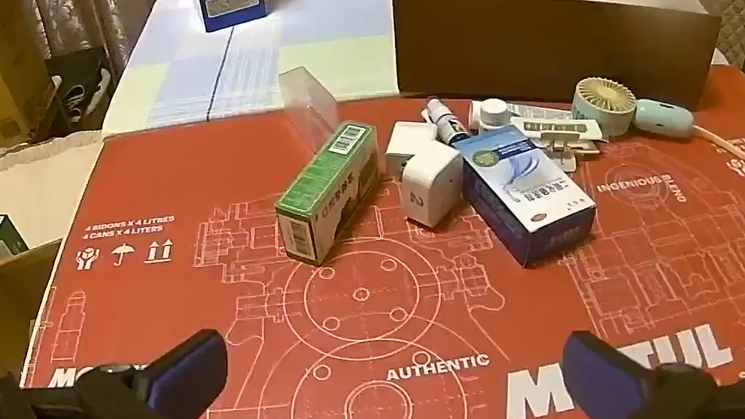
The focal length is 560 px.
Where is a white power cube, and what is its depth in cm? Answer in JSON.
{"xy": [430, 186], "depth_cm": 42.0}
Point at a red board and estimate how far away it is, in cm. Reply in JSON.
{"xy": [418, 349], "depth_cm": 37.1}
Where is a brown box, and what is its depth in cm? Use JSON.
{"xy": [509, 13], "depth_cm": 51.5}
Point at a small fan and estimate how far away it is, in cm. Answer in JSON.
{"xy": [601, 101], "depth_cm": 51.2}
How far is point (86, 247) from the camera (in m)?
0.45
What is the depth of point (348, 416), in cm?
33.6
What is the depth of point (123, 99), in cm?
62.6
